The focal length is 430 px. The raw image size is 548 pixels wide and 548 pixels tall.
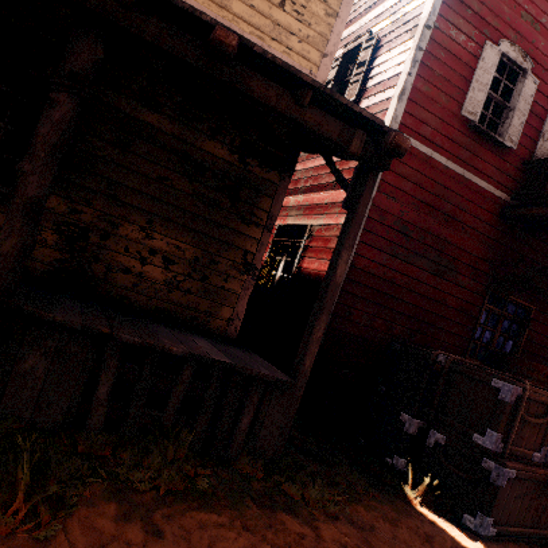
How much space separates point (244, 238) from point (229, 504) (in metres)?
3.64

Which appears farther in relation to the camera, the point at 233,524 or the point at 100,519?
the point at 233,524

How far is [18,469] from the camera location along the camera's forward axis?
2.48 metres

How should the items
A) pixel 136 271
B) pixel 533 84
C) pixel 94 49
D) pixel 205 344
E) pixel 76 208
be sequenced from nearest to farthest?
pixel 94 49
pixel 205 344
pixel 76 208
pixel 136 271
pixel 533 84

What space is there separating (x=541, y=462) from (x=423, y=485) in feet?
4.91

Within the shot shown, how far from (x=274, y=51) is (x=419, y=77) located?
2759mm

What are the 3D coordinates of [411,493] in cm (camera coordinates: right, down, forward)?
(163, 267, 542)

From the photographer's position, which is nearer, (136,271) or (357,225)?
(357,225)

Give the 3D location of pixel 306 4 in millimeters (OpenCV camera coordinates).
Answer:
(425, -3870, 6334)

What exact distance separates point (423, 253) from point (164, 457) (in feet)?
19.3

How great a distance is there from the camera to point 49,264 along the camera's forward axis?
5.11 m

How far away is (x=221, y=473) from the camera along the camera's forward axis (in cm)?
411

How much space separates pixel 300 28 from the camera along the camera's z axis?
6.35 metres

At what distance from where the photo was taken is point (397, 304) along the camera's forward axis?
25.7 ft

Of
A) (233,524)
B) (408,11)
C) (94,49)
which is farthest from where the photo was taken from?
(408,11)

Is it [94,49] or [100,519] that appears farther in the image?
[94,49]

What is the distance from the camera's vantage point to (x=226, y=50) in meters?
3.50

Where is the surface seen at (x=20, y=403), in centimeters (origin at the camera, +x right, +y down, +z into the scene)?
(-218, 111, 346)

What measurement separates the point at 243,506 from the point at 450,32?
26.1 feet

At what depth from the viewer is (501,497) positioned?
203 inches

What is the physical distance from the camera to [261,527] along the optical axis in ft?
11.2

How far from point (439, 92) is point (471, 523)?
6.50 meters

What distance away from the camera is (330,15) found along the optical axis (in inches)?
257
